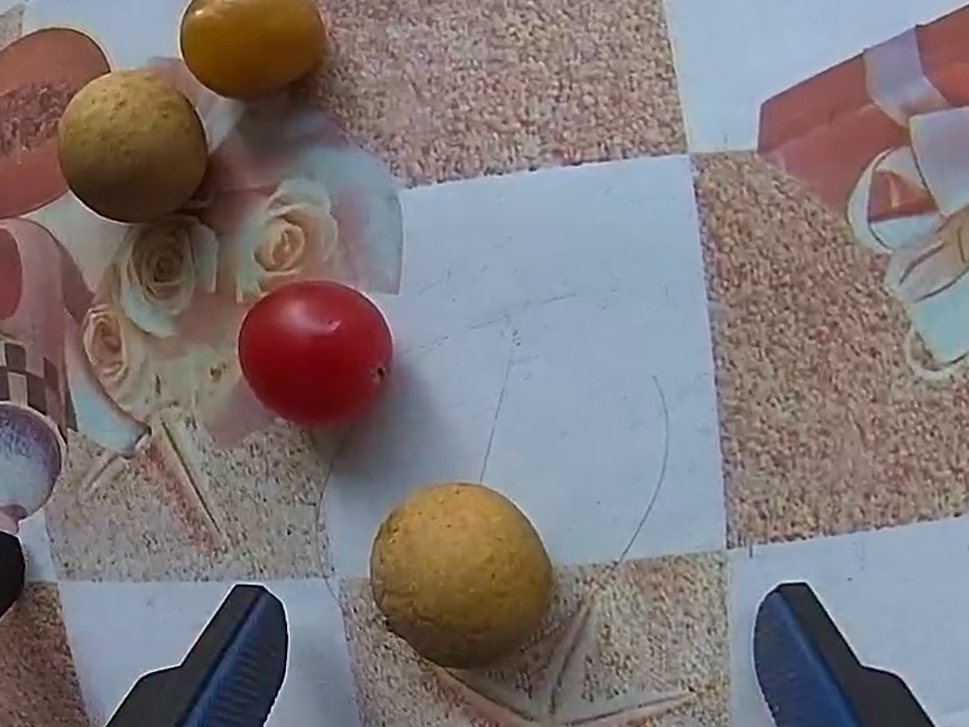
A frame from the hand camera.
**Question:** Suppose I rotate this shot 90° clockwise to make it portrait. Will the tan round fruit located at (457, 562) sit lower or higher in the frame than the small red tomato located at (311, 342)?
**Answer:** Lower

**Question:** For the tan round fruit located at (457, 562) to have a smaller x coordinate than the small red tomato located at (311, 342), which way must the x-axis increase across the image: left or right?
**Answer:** Left

